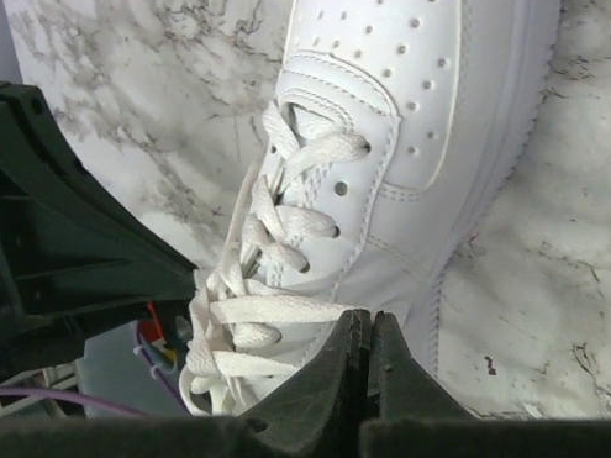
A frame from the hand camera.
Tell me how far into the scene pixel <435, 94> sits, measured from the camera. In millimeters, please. Roughly 147 mm.
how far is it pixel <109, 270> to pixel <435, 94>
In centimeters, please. About 19.7 cm apart.
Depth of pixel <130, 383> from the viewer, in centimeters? Estimated at 66.6 cm.
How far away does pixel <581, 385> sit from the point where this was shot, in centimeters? Somewhere near 19.4 cm.
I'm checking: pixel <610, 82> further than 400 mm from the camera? no
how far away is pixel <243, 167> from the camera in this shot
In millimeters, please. 337 mm from the camera.
